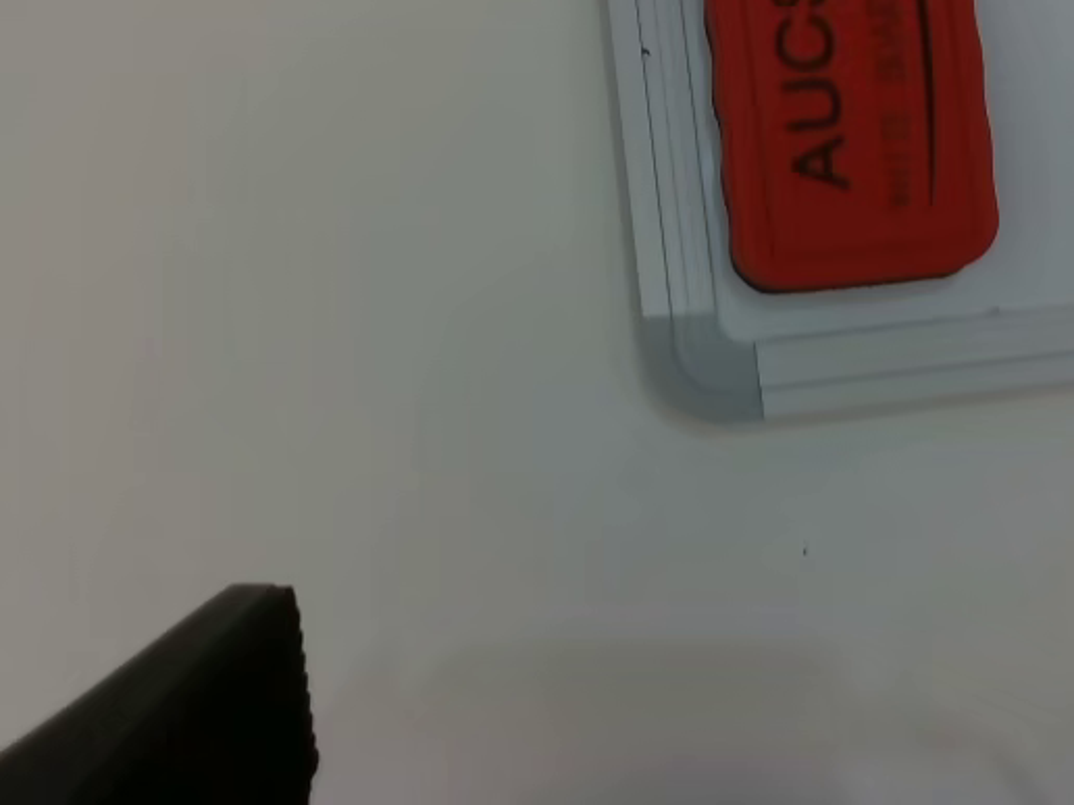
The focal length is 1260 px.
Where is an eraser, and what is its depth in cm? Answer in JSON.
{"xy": [848, 71], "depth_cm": 28.2}
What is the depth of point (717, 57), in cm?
29.0
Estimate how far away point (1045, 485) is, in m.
0.29
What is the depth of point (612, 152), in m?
0.30
